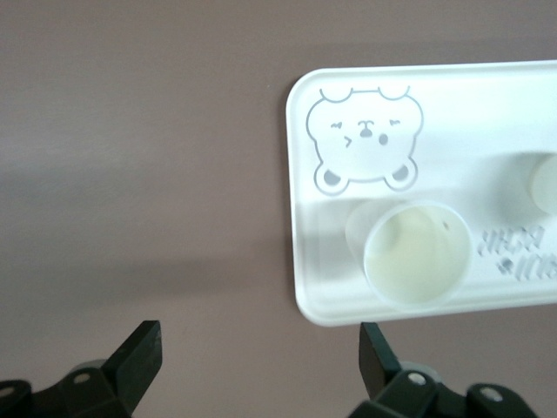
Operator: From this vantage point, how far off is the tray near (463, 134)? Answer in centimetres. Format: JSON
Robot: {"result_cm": 29.6}
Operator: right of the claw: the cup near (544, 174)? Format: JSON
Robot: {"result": true}
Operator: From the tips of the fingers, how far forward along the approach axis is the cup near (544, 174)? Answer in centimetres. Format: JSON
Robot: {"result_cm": 14.4}
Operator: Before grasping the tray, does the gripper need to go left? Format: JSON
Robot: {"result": false}
